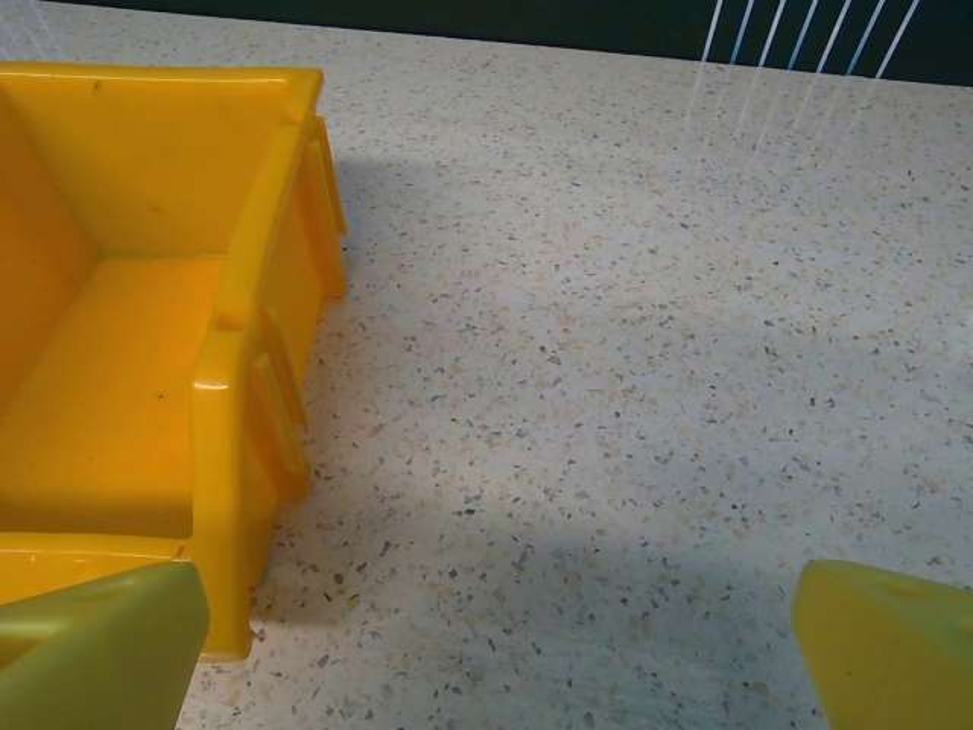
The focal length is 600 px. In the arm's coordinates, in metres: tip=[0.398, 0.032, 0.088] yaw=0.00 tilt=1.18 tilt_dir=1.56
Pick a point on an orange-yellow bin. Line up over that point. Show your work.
Orange-yellow bin: at (154, 336)
Where the gripper would land: (487, 706)
Gap right in the image ~ -0.129 m
Gap up in the image ~ 0.124 m
Image right, in the arm's axes = (cos(yaw), sin(yaw)) = (cos(0.00), sin(0.00)) = (1.000, 0.000)
Image up, in the arm's axes = (-sin(yaw), cos(yaw)) = (0.000, 1.000)
Move = gap right * image right + gap up * image up = -0.129 * (1.000, 0.000) + 0.124 * (0.000, 1.000) = (-0.129, 0.124) m
Target = tip + move = (0.398, 0.032) + (-0.129, 0.124) = (0.269, 0.156) m
Length of the move = sqrt((-0.129)**2 + 0.124**2) = 0.179 m
Lined up before moving (within 0.02 m)? 0.179 >= 0.02, so no
